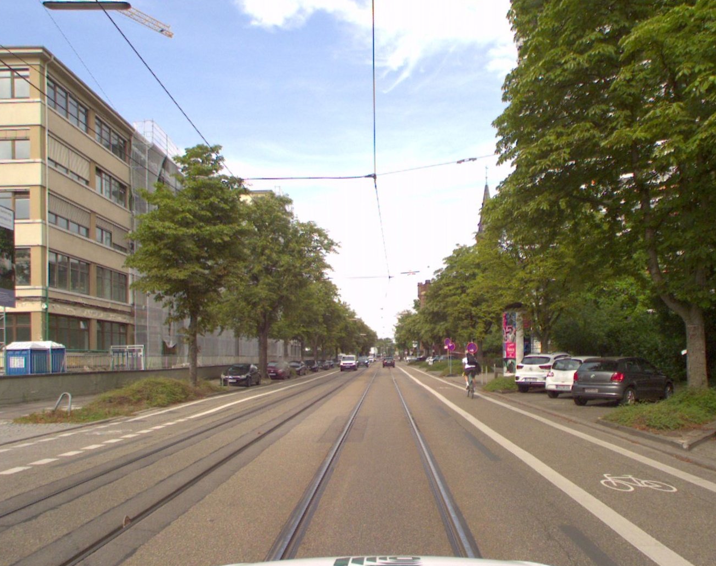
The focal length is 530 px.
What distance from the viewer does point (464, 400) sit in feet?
59.4

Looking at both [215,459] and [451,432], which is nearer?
[215,459]

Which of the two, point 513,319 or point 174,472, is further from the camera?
point 513,319

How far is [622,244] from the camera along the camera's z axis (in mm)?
17702

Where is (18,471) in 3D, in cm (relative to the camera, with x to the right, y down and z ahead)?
(-484, 266, 742)

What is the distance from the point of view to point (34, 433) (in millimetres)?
12196

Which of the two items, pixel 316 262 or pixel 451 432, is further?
pixel 316 262

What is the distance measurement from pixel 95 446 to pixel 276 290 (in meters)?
26.1

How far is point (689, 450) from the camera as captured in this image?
26.1ft

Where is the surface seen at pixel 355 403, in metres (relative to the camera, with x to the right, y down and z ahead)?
(-0.06, 3.97, 17.38)

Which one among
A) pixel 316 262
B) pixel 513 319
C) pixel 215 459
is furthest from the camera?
pixel 316 262

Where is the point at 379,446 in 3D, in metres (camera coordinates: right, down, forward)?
(0.38, 2.75, 8.78)

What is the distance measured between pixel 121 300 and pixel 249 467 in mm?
43644

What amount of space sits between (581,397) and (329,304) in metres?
51.7

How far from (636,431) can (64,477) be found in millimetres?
9574

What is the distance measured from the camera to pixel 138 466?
297 inches

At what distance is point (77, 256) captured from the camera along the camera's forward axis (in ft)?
128

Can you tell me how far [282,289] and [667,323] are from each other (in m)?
23.2

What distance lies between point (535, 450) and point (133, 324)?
44.3 m

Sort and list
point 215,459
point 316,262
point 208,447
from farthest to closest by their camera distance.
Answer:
point 316,262
point 208,447
point 215,459

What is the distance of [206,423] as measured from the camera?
12549mm

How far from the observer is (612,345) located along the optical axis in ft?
88.9

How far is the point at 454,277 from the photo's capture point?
43926 millimetres
